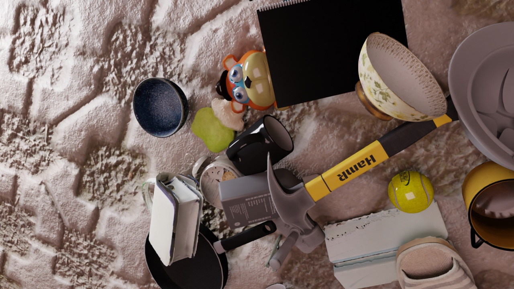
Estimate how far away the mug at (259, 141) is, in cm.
63.0
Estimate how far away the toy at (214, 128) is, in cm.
68.4
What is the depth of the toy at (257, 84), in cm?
61.1
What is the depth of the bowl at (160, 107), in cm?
71.2
